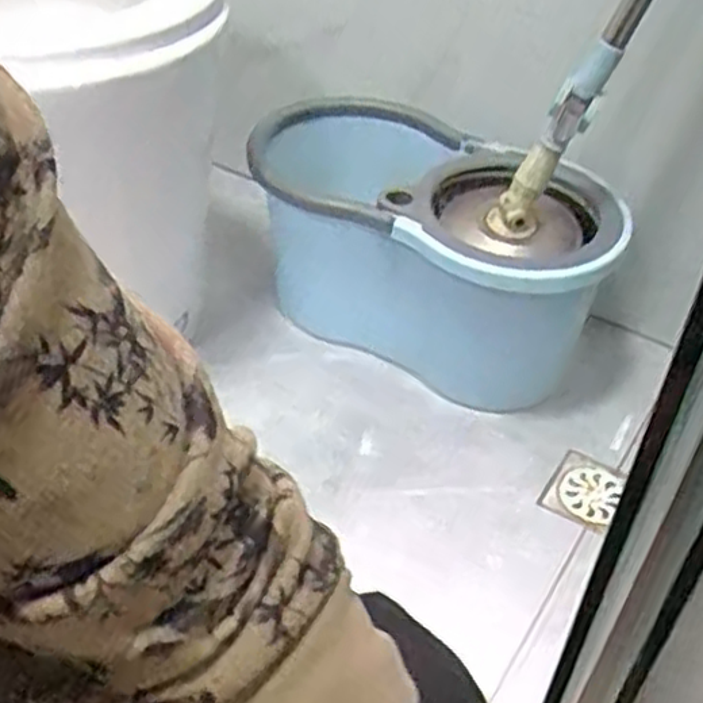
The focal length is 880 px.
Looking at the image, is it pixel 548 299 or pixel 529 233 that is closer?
pixel 548 299

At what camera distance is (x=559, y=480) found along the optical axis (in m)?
0.96

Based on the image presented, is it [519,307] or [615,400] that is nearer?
[519,307]

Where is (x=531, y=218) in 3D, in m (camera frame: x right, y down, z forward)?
(0.198, -0.146, 0.958)

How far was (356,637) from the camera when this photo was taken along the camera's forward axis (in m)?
0.26

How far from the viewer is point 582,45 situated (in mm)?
823

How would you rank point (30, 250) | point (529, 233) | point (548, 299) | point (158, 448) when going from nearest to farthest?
1. point (30, 250)
2. point (158, 448)
3. point (548, 299)
4. point (529, 233)

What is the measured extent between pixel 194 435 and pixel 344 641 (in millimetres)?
79

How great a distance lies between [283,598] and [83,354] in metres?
0.09

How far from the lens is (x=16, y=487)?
0.20m

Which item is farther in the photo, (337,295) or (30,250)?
(337,295)

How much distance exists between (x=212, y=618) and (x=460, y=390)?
78.9 cm

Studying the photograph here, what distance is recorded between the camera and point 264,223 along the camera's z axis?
120.0 centimetres

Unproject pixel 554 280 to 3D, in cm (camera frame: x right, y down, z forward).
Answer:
(19.7, -6.9, 84.7)

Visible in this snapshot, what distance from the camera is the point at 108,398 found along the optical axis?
0.688ft

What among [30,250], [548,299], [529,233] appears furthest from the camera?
[529,233]

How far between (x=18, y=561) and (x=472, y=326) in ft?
2.45

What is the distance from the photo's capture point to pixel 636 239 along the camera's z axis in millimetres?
1270

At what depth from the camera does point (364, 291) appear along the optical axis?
1014mm

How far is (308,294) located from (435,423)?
22.4 centimetres

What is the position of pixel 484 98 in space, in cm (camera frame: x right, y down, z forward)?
(15.3, -29.0, 100.5)

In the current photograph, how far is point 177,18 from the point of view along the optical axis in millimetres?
894

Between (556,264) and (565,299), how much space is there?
0.144ft
